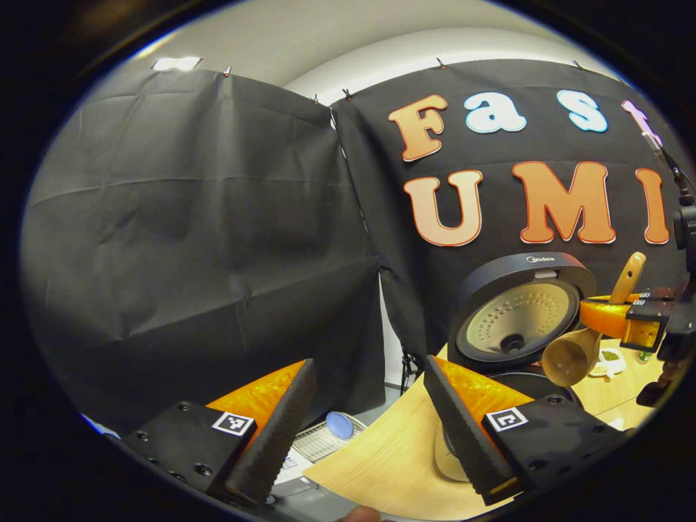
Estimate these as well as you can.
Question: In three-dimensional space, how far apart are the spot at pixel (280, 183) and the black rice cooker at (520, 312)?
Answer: 0.787 meters

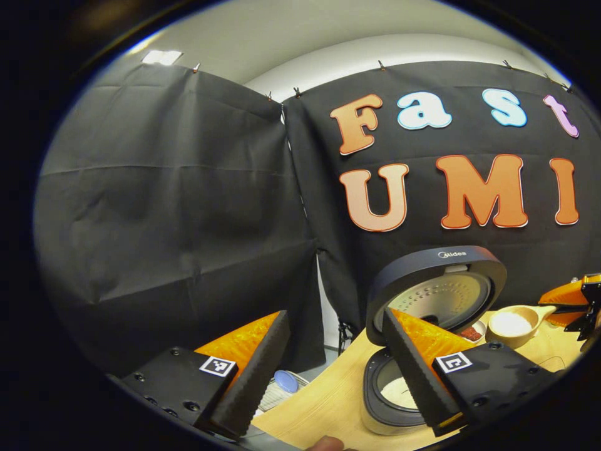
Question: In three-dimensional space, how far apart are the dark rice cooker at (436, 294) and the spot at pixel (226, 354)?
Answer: 0.295 meters

